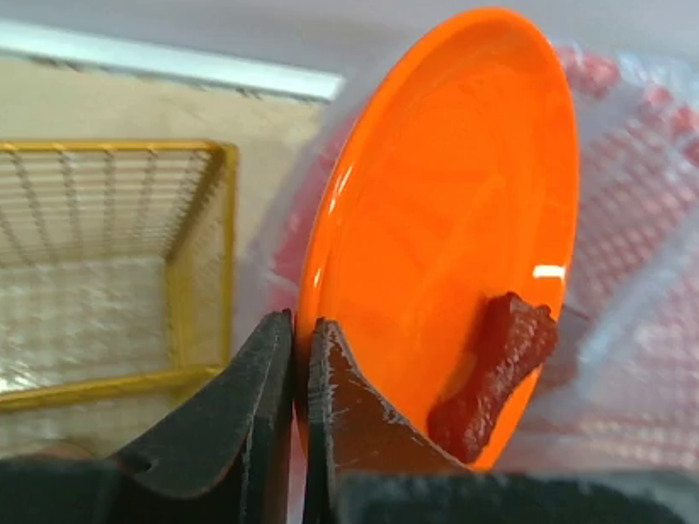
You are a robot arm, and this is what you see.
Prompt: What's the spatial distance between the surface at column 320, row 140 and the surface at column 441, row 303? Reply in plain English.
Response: The distance from the surface at column 320, row 140 to the surface at column 441, row 303 is 76 mm.

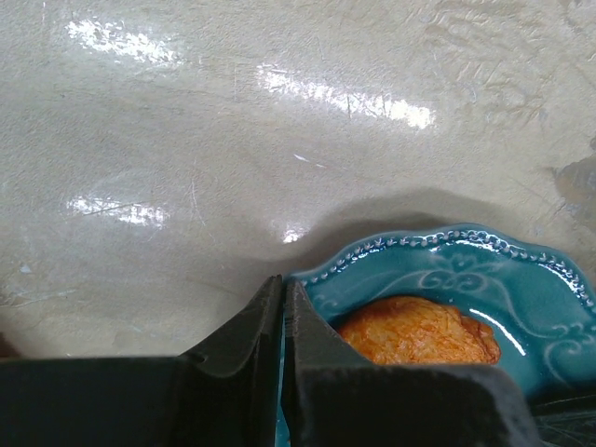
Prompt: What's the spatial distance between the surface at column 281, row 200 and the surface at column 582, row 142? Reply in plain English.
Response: The distance from the surface at column 281, row 200 to the surface at column 582, row 142 is 154 mm.

